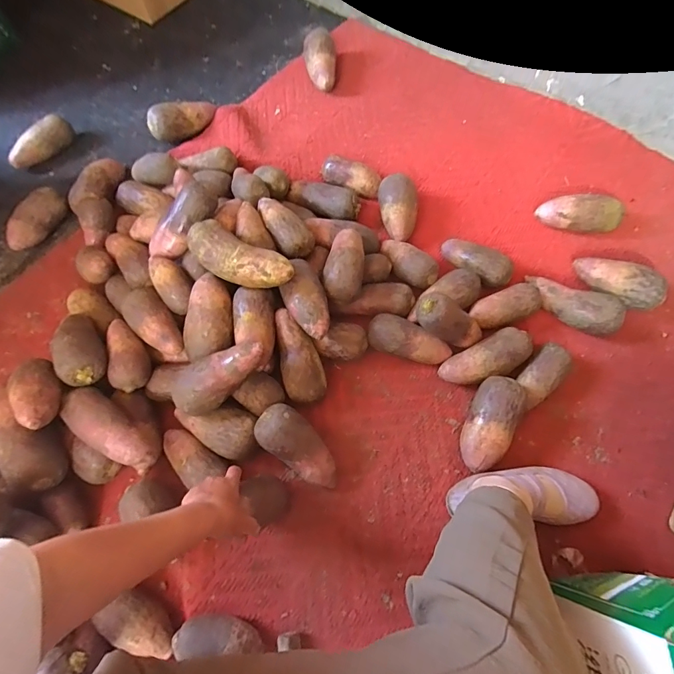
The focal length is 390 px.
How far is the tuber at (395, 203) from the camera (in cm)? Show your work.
Edges: (397, 172), (397, 241)
True size ≈ 15.0 cm
Apparent size = 241 - 172 = 69 px
Distance = focal length × true size / apparent size = 390 × 15.0 / 69 = 84.8 cm
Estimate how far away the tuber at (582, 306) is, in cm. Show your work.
Edges: (525, 280), (625, 306)
True size ≈ 20.4 cm
Apparent size = √((625 - 525)² + (306 - 280)²) = 103 px
Distance = focal length × true size / apparent size = 390 × 20.4 / 103 = 77.2 cm
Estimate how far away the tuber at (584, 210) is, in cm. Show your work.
Edges: (534, 212), (624, 212)
True size ≈ 19.6 cm
Apparent size = 624 - 534 = 90 px
Distance = focal length × true size / apparent size = 390 × 19.6 / 90 = 84.9 cm
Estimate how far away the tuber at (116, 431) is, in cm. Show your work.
Edges: (65, 397), (157, 460)
True size ≈ 18.6 cm
Apparent size = √((157 - 65)² + (460 - 397)²) = 112 px
Distance = focal length × true size / apparent size = 390 × 18.6 / 112 = 64.8 cm
